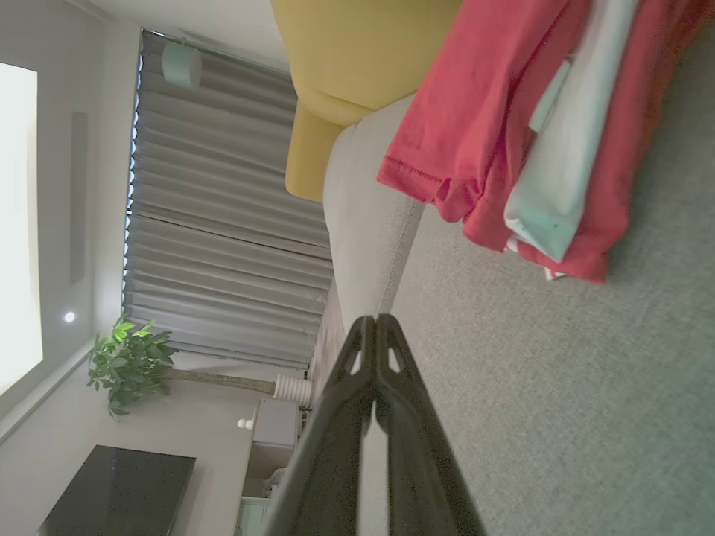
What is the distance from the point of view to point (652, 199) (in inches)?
5.13

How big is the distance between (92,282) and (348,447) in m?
4.577

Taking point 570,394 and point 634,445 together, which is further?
point 570,394

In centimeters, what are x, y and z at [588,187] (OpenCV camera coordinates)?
(8.8, -3.1, 13.7)

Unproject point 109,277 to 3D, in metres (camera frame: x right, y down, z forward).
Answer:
(-2.506, 0.097, 3.758)

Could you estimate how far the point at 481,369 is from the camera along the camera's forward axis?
20.2 cm

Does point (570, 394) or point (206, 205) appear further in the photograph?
point (206, 205)

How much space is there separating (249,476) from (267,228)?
225.8 cm

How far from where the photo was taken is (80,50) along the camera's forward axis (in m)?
2.894

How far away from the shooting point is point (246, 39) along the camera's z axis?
2.497 metres

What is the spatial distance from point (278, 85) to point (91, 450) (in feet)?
10.917

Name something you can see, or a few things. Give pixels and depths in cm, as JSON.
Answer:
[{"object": "garment", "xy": [528, 126], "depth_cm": 15.1}]

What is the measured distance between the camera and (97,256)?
368.2cm

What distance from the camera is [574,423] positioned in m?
0.137

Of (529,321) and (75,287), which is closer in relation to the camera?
(529,321)

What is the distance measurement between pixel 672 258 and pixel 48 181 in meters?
3.788

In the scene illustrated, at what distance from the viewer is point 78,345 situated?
12.314ft

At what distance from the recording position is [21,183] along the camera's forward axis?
2.701 meters
